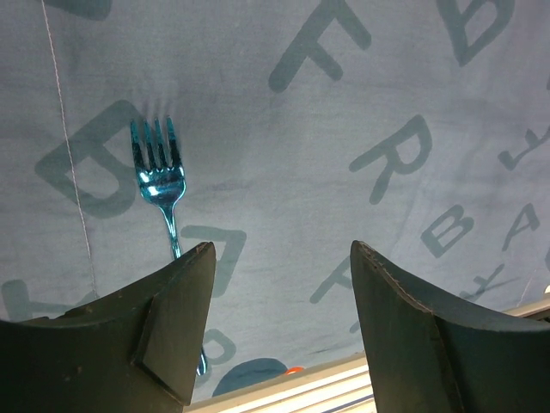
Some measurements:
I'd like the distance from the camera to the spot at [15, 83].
~136mm.

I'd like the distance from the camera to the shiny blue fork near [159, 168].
~173mm.

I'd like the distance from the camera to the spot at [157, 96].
~158mm.

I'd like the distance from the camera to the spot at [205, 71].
~161mm.

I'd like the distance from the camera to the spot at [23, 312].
~187mm.

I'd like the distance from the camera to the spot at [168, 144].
~170mm.

